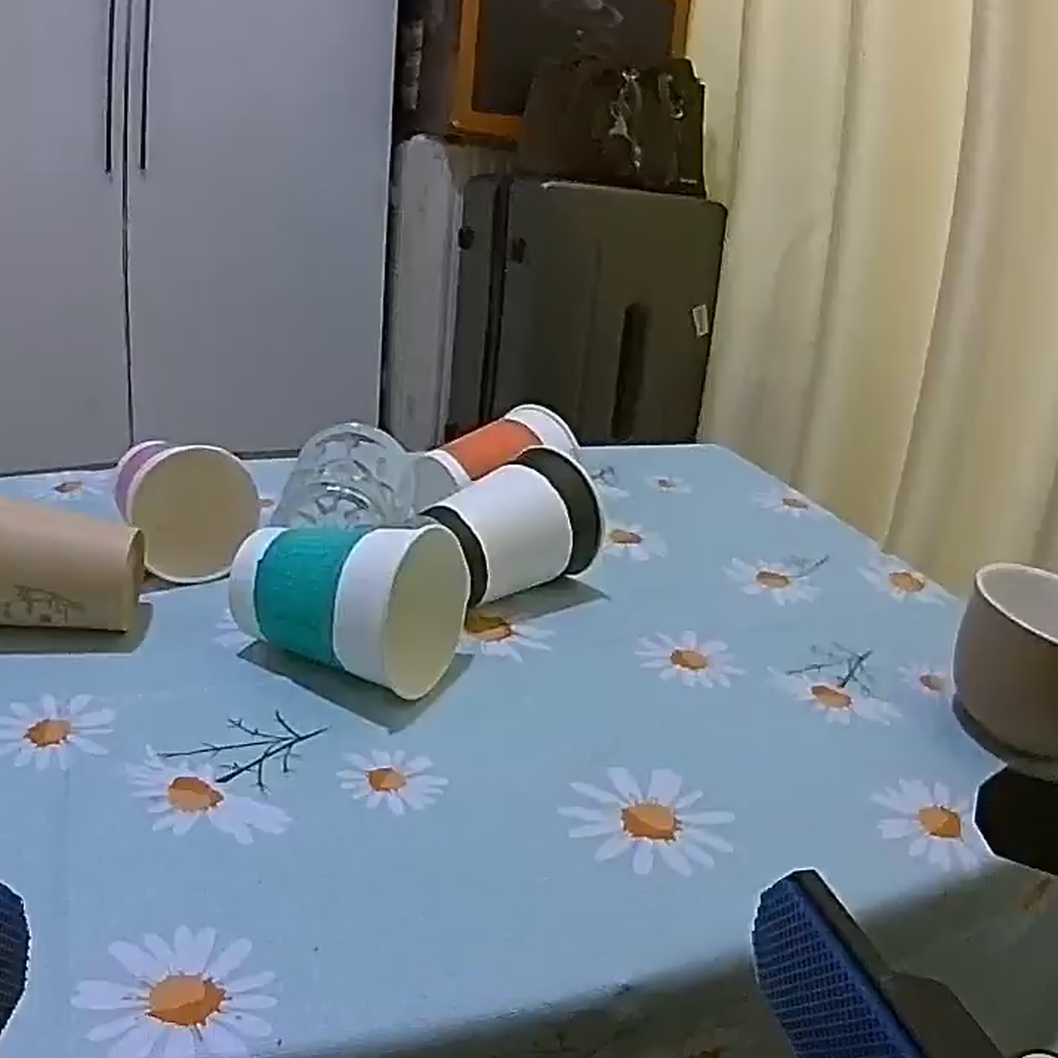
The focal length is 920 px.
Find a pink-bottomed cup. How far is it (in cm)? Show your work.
Pixel: (190, 511)
Edges: (185, 584), (191, 445)
Span in pixels = sqrt((191 - 185)^2 + (584 - 445)^2) = 139 px
Physical span: about 7.6 cm
Depth = focal length * physical span / span in pixels = 920 * 7.6 / 139 = 50.3 cm
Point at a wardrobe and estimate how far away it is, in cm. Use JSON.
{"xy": [135, 42], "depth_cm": 135.5}
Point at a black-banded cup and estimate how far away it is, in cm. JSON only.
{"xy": [527, 530], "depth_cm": 46.4}
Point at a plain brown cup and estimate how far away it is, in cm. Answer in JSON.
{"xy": [46, 563], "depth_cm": 40.9}
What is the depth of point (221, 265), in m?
1.611
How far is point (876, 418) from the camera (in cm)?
112.6
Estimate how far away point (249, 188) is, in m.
1.554
